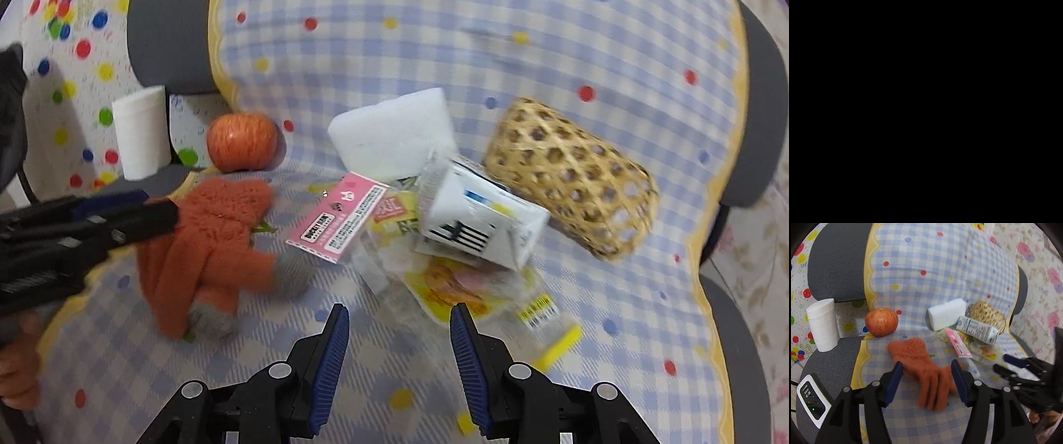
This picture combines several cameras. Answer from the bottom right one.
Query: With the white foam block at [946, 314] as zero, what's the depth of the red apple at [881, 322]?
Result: -5.2 centimeters
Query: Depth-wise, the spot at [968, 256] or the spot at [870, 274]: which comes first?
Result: the spot at [870, 274]
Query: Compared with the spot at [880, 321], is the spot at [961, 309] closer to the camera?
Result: no
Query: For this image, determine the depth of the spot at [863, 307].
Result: 34.0 centimeters
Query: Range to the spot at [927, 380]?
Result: 11.9 centimeters
